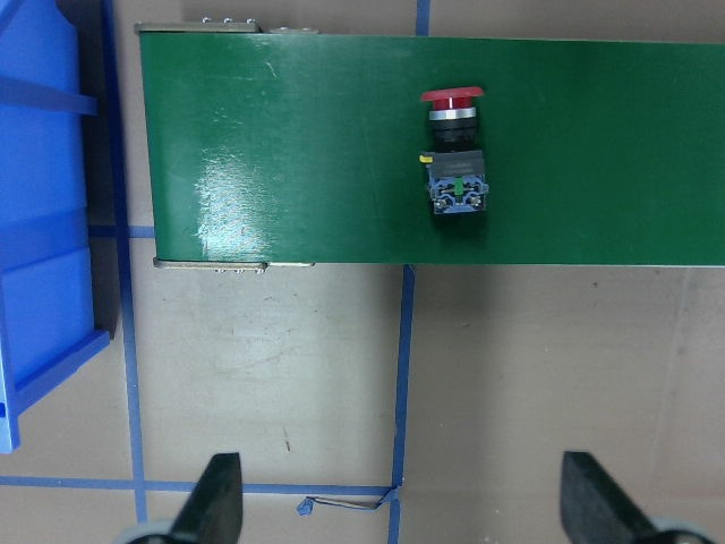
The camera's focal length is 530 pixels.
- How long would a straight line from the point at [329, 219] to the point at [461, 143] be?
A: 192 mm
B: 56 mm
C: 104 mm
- C
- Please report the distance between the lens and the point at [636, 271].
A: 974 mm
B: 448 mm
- B
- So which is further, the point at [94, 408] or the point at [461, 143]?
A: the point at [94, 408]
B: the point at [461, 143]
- A
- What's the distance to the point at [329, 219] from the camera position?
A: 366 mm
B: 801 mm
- A
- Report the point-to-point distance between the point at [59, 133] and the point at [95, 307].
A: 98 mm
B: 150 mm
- B
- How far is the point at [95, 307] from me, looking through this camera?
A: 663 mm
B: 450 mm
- B
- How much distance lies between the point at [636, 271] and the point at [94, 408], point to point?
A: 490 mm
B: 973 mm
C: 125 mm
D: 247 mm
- A
